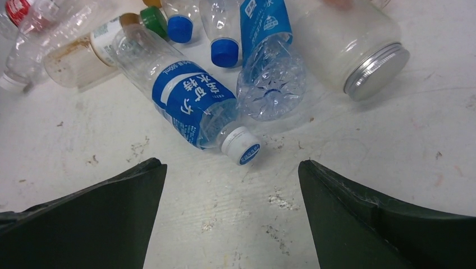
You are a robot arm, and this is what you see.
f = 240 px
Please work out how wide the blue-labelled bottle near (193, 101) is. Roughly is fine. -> 6 cm
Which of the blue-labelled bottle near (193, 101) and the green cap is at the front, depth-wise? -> the blue-labelled bottle
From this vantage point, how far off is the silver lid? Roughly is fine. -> 18 cm
